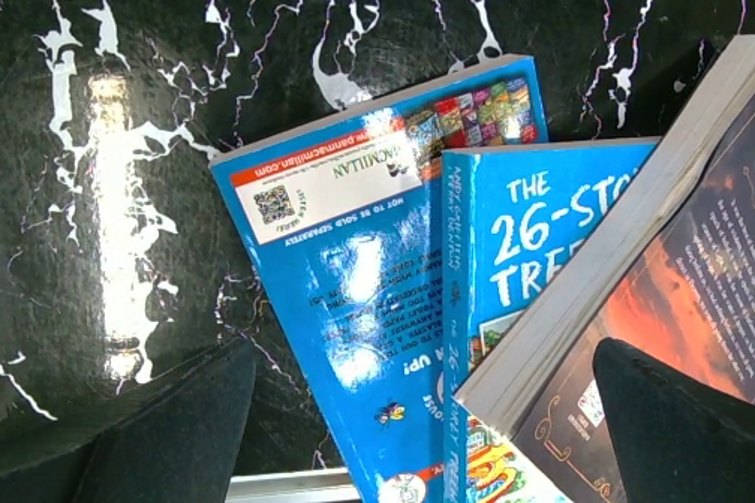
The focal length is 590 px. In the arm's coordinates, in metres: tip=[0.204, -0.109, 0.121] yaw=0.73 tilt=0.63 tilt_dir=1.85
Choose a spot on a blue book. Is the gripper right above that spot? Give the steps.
Blue book: at (522, 205)
Spot straight below the gripper: (361, 254)
Offset right in the picture ≈ 0.056 m
Offset up in the picture ≈ 0.022 m
Picture right, in the arm's axes = (cos(yaw), sin(yaw)) = (cos(0.73), sin(0.73)) = (0.745, 0.667)
Picture up, in the arm's axes = (-sin(yaw), cos(yaw)) = (-0.667, 0.745)
Move = offset right · picture right + offset up · picture up = 0.056 · (0.745, 0.667) + 0.022 · (-0.667, 0.745) = (0.027, 0.054) m
New position = tip + move = (0.204, -0.109) + (0.027, 0.054) = (0.231, -0.055) m
Length of the move = √(0.027² + 0.054²) = 0.060 m
Lined up (within 0.02 m)? 0.060 ≥ 0.02, so no
